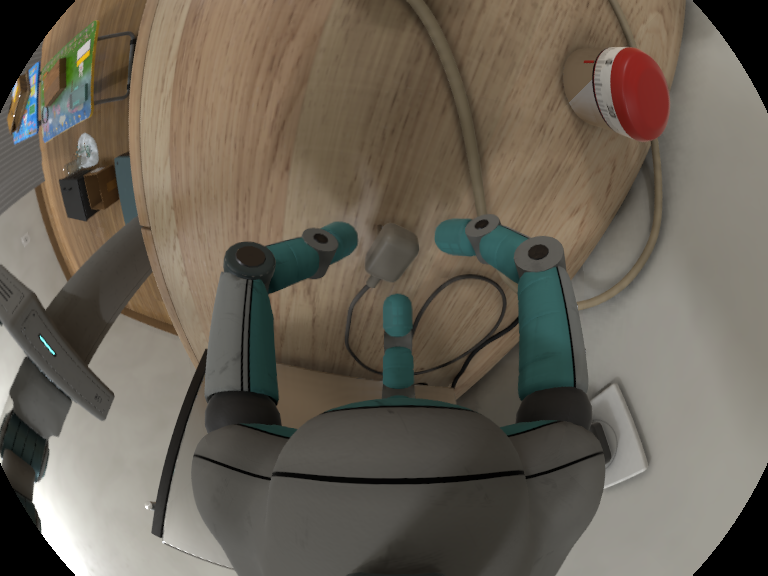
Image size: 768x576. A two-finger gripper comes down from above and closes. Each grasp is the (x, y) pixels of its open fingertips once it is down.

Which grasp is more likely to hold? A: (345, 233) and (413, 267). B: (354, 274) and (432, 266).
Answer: A

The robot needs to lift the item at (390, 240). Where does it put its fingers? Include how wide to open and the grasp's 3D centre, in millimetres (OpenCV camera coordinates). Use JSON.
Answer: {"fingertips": [[343, 219], [430, 257]], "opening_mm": 71, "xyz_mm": [4, -35, 180]}

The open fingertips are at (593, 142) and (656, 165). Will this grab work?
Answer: No

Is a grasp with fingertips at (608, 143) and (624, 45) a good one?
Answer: Yes

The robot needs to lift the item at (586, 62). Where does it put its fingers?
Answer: [[608, 32], [618, 147]]

